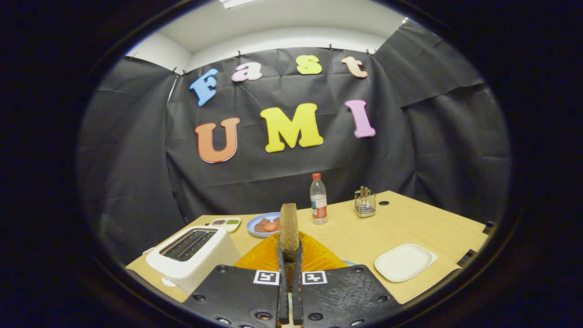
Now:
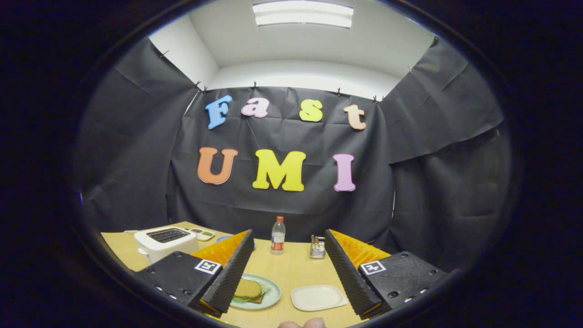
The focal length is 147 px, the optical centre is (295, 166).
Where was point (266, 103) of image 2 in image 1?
[258, 65]
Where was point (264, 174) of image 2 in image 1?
[276, 134]
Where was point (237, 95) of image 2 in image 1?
[222, 67]
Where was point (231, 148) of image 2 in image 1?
[230, 117]
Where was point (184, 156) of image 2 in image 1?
[179, 143]
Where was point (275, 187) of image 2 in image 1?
[291, 145]
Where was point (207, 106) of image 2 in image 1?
[191, 86]
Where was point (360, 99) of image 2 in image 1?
[353, 53]
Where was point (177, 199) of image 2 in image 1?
[186, 192]
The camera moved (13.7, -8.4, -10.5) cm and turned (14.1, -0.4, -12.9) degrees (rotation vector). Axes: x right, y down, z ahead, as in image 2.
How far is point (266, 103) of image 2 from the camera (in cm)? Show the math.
In image 1: (258, 65)
Lens distortion: too large to triangulate
Depth ~ 112.8 cm
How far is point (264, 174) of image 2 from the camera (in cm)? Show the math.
In image 1: (276, 134)
Lens distortion: too large to triangulate
Depth ~ 100.8 cm
